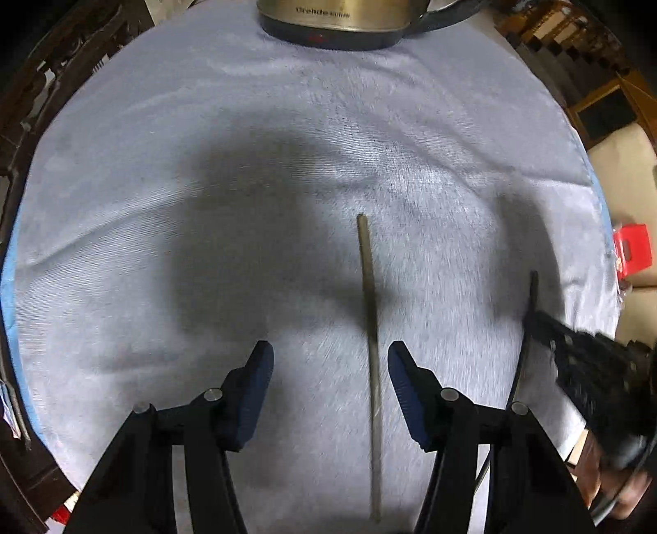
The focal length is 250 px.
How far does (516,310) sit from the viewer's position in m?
0.172

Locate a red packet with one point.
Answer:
(632, 250)

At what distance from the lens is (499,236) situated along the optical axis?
0.172 meters

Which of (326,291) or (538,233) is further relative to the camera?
(538,233)

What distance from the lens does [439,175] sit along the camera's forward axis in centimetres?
16.7

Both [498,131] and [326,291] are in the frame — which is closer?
[326,291]

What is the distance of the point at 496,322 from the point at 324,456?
0.550 ft

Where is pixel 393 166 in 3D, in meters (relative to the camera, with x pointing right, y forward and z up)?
(0.047, 0.163, 0.082)

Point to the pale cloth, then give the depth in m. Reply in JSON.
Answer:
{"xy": [205, 204], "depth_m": 0.149}

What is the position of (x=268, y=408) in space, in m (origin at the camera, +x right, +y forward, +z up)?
(-0.039, 0.148, -0.084)

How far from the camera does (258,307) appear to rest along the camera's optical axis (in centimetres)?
15.0

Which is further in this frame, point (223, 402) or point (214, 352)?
point (214, 352)

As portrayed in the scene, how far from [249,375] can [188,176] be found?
14.3 cm

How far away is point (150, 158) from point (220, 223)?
0.304 feet

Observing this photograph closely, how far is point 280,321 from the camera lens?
15.1 centimetres

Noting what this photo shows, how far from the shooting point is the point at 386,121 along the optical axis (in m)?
0.165

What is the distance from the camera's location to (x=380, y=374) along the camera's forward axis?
0.513 feet

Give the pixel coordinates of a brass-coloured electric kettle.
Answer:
[341,21]

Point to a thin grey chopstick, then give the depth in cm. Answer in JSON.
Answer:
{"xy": [372, 349], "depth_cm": 15.6}

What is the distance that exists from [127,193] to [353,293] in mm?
189

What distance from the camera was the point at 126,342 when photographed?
137 mm
